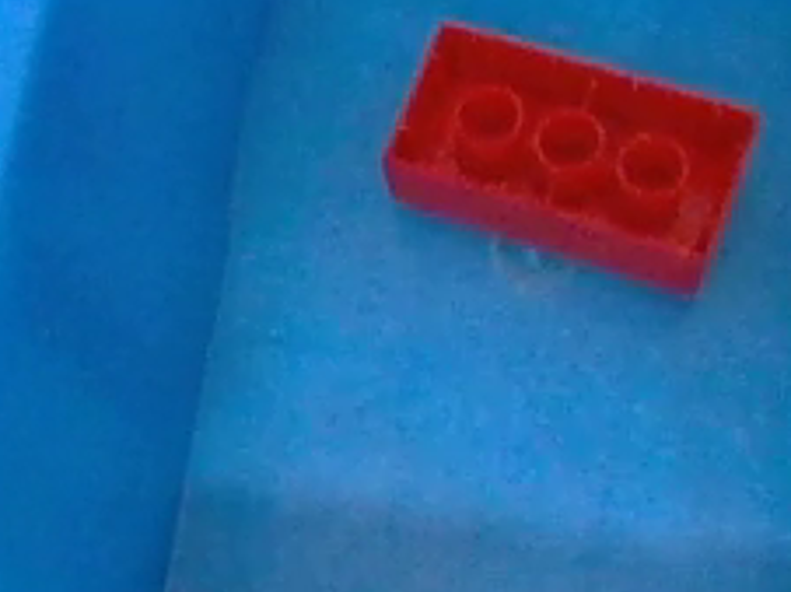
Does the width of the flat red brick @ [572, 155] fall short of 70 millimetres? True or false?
true
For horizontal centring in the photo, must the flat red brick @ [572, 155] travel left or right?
left
